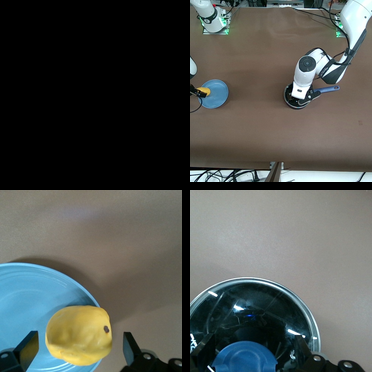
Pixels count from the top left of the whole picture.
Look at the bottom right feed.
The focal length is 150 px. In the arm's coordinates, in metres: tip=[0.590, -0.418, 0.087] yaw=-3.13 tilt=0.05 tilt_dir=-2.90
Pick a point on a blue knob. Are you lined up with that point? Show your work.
Blue knob: at (245, 356)
Going straight down, the gripper lands at: (255, 338)
Offset right in the image ≈ -0.008 m
Offset up in the image ≈ -0.002 m
Image right, in the arm's axes = (cos(yaw), sin(yaw)) = (cos(-3.13), sin(-3.13)) = (-1.000, -0.012)
Image up, in the arm's axes = (-sin(yaw), cos(yaw)) = (0.012, -1.000)
Move = offset right × image right + offset up × image up = -0.008 × (-1.000, -0.012) + (-0.002) × (0.012, -1.000) = (0.008, 0.002) m
New position = tip + move = (0.590, -0.418) + (0.008, 0.002) = (0.598, -0.416) m
Length of the move = √(0.008² + 0.002²) = 0.008 m
Lined up (within 0.02 m)? 0.008 < 0.02, so yes
